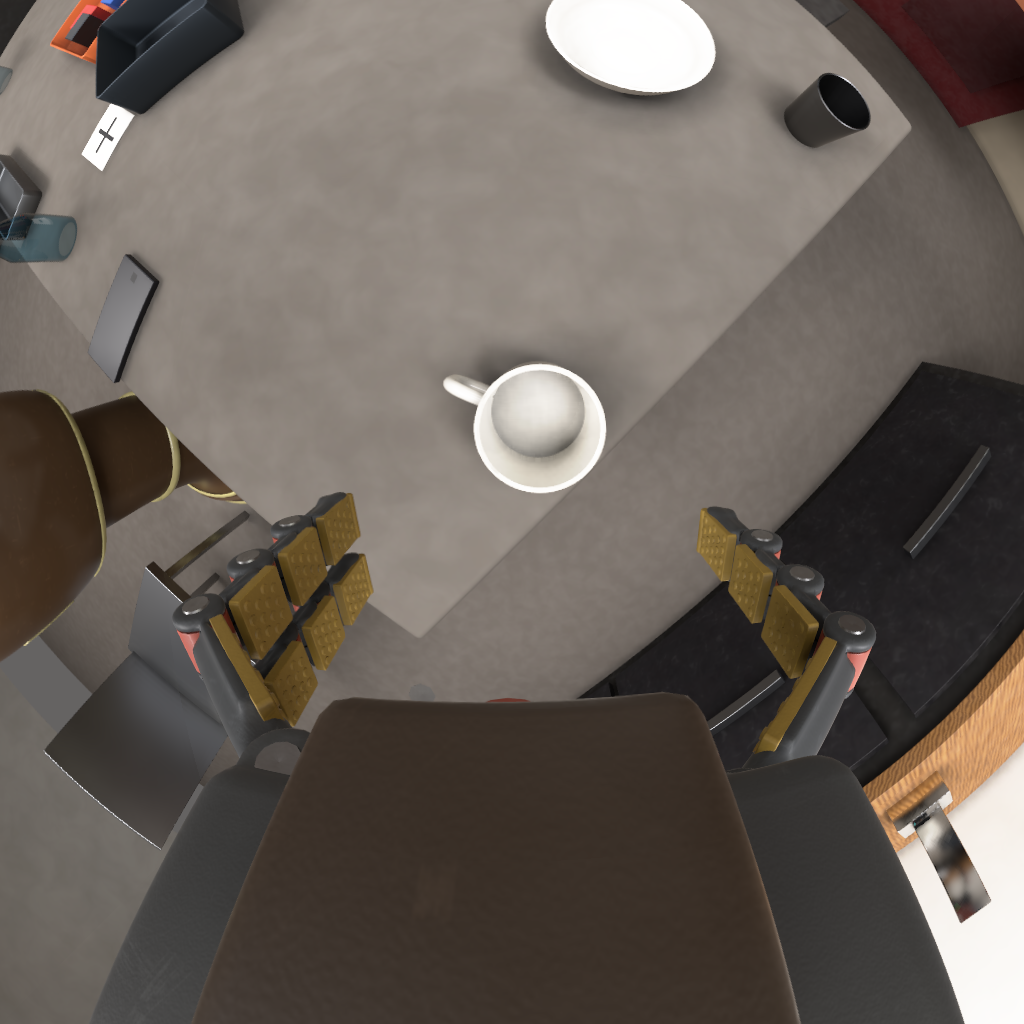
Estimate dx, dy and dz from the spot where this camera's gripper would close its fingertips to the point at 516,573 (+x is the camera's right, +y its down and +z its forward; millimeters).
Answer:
(7, 179, 1184)

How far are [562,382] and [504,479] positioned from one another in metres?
0.119

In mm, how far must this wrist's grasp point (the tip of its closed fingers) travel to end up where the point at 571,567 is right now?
1193

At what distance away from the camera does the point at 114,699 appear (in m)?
0.825

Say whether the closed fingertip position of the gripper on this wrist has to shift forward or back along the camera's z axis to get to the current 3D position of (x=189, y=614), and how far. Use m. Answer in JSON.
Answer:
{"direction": "back", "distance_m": 0.084}

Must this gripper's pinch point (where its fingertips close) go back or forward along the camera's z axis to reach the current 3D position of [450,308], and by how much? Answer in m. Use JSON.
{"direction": "forward", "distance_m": 0.212}

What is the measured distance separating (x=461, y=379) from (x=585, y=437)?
0.119 meters

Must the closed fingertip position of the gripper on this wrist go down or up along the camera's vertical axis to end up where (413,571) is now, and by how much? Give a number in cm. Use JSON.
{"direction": "down", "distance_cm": 5.7}

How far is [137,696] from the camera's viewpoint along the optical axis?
0.893m

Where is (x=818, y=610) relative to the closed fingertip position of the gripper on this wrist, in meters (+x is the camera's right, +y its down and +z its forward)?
(0.073, 0.016, -0.074)

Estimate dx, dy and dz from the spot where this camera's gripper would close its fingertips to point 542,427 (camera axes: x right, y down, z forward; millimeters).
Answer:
(22, -89, 246)

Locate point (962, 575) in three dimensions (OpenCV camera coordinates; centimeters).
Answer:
(95.7, 13.5, 59.1)

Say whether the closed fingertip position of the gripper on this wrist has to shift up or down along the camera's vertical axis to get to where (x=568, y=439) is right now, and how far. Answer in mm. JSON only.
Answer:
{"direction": "up", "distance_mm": 78}

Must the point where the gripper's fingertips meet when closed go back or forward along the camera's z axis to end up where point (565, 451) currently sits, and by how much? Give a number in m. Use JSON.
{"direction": "forward", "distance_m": 0.246}

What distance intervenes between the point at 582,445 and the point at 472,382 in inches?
4.39

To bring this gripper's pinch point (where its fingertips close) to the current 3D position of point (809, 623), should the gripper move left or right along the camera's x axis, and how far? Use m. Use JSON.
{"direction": "right", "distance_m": 0.066}

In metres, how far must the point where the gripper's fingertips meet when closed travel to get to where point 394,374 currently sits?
0.301

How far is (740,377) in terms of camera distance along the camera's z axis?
1095 mm

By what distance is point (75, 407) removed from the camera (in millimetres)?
1176

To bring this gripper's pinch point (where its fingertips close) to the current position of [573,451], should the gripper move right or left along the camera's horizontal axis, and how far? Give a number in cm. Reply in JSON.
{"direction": "right", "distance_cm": 4.9}
